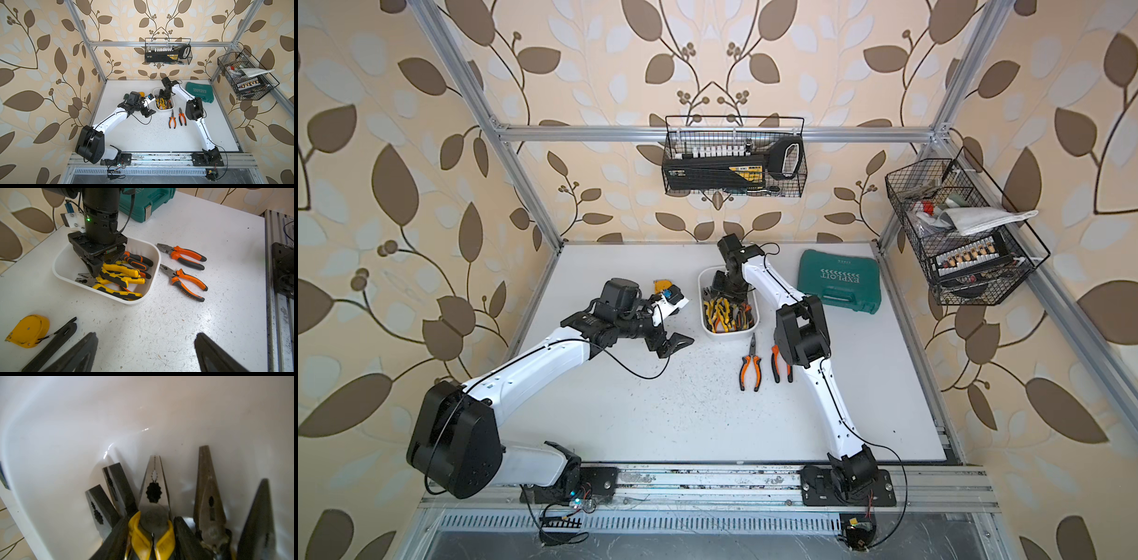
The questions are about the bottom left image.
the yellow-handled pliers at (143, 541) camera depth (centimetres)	7
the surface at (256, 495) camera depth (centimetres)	6
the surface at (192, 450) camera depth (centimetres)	8
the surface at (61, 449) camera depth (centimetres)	13
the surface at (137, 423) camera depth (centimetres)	9
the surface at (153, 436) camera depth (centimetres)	9
